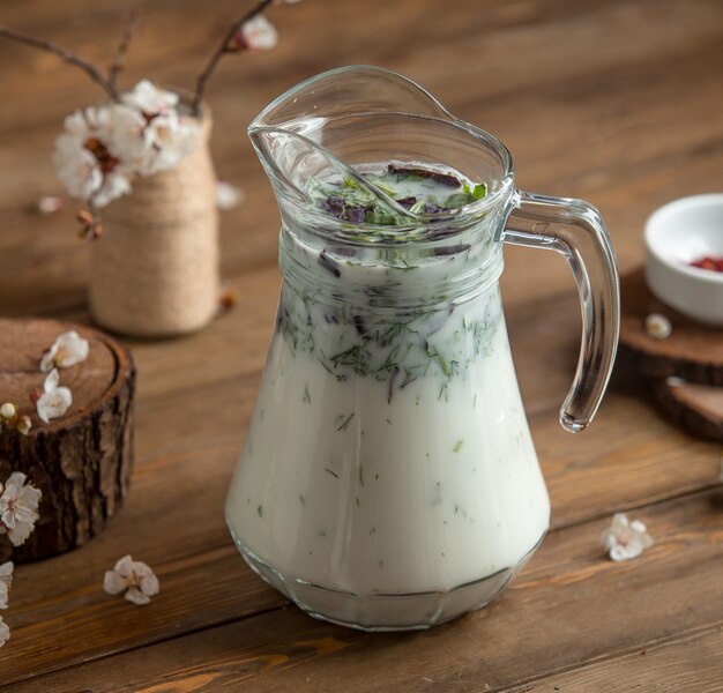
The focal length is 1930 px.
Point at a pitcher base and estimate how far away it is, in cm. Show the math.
Pixel: (386, 604)
Endpoints: (247, 563), (492, 600)
Size in the image = sqrt((492 - 247)^2 + (600 - 563)^2) = 248 px
True size ≈ 10.1 cm
Depth = focal length * true size / size in the image = 1930 * 10.1 / 248 = 78.6 cm
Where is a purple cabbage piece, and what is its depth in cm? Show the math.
Pixel: (425, 174)
Endpoints: (387, 166), (461, 183)
Size in the image = sqrt((461 - 387)^2 + (183 - 166)^2) = 76 px
True size ≈ 3.0 cm
Depth = focal length * true size / size in the image = 1930 * 3.0 / 76 = 76.2 cm
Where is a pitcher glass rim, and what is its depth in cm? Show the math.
Pixel: (416, 220)
Endpoints: (261, 111), (504, 203)
Size in the image = sqrt((504 - 261)^2 + (203 - 111)^2) = 260 px
True size ≈ 9.7 cm
Depth = focal length * true size / size in the image = 1930 * 9.7 / 260 = 72.0 cm
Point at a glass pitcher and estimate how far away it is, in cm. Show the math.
Pixel: (401, 358)
Endpoints: (392, 626), (410, 81)
Size in the image = sqrt((410 - 392)^2 + (626 - 81)^2) = 545 px
True size ≈ 21.5 cm
Depth = focal length * true size / size in the image = 1930 * 21.5 / 545 = 76.1 cm
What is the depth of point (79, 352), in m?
0.870
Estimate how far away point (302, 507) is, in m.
0.770
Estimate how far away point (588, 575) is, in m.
0.844
